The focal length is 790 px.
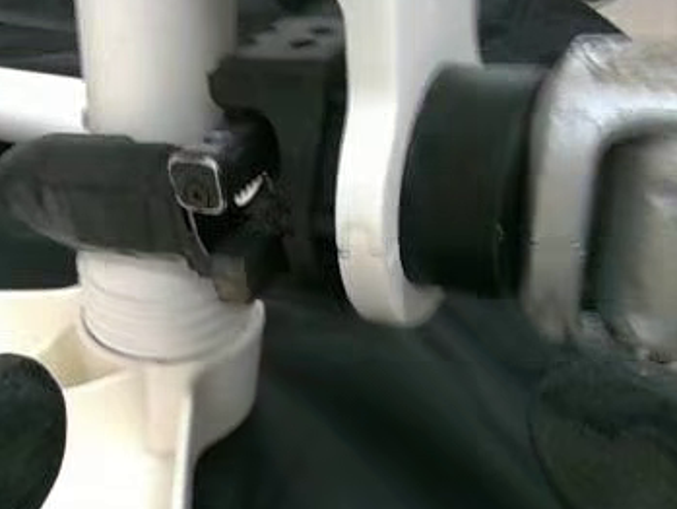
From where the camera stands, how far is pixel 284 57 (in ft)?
0.479

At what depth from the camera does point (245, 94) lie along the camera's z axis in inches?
5.96

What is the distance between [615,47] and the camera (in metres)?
0.141

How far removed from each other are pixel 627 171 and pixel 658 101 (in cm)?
1.1

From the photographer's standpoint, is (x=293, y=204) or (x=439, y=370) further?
(x=439, y=370)

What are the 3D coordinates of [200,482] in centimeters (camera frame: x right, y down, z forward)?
(-3.7, 6.2, 20.7)

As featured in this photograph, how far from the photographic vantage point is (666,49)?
0.453ft

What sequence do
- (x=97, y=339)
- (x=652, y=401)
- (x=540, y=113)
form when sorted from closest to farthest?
(x=652, y=401)
(x=540, y=113)
(x=97, y=339)

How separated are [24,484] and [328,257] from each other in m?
0.082

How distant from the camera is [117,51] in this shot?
6.81 inches

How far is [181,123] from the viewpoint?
0.178 m

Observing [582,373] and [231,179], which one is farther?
[231,179]

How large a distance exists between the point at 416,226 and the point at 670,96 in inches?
1.68

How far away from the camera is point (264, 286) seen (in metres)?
0.160

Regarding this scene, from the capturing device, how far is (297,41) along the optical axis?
0.498 ft

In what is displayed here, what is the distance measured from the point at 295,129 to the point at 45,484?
0.268 ft

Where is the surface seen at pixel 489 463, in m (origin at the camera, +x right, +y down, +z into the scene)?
(0.042, 0.059, 0.224)

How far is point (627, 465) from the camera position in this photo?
0.268 feet

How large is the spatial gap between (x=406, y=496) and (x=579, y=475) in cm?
13.0

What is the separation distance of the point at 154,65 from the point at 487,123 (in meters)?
0.076

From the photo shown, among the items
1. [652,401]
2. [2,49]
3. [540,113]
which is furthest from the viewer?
[2,49]

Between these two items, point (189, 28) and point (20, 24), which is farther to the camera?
point (20, 24)

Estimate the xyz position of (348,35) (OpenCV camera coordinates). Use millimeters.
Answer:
(1, -36, 136)
